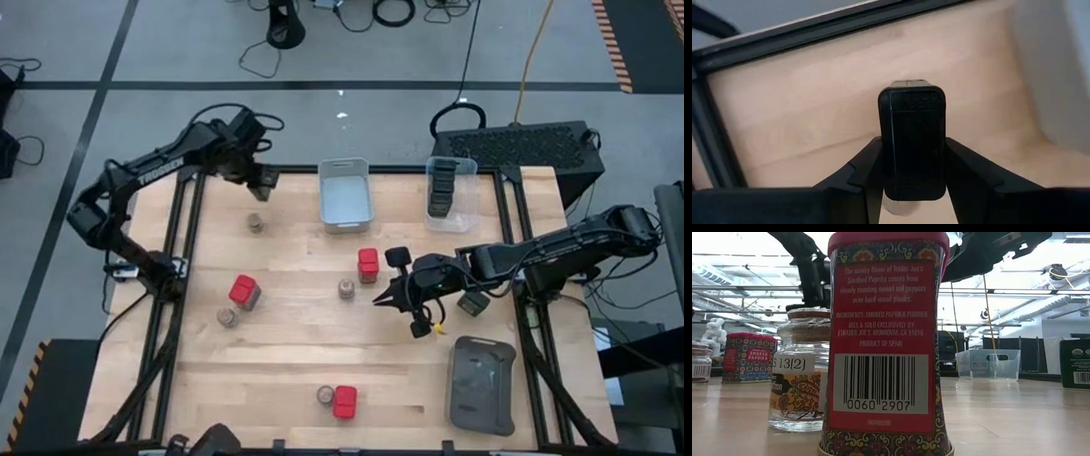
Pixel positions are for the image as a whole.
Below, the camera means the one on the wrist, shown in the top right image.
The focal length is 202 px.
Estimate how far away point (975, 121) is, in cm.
24.3
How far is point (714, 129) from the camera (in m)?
0.206
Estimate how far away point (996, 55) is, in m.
0.236
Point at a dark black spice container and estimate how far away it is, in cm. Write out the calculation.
Position in the image: (913, 143)
Endpoints: (881, 140), (945, 140)
Size in pixels = 945 − 881 = 64 px
Real size ≈ 3.0 cm
Distance from the camera = focal length × real size / size in pixels = 202 × 3.0 / 64 = 9.5 cm
